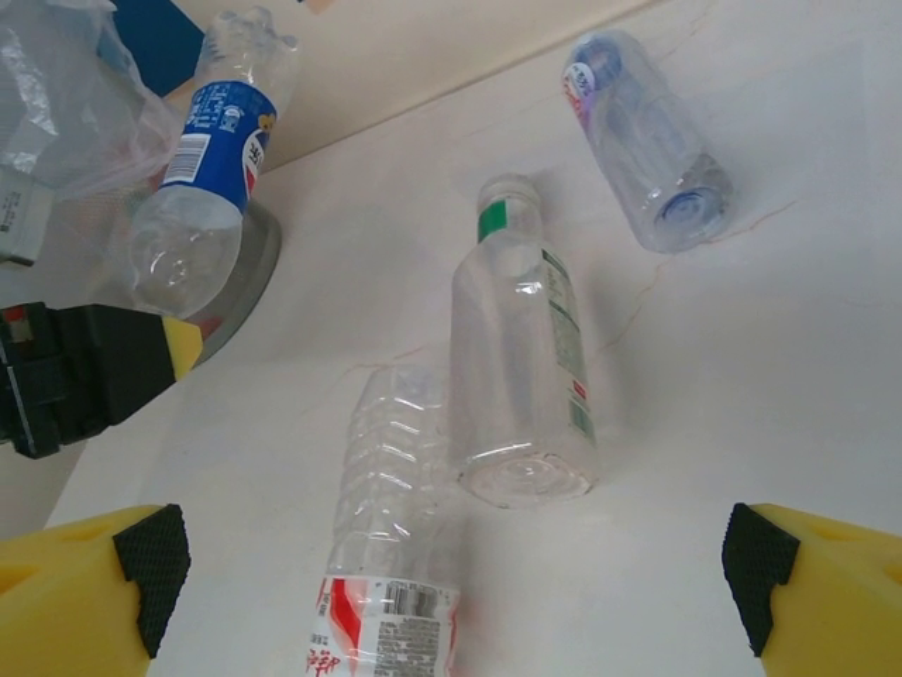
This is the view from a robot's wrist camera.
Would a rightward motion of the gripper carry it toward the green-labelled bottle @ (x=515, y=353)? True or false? True
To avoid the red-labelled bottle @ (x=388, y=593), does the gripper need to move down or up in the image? up
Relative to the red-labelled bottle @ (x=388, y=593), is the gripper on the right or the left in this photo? right
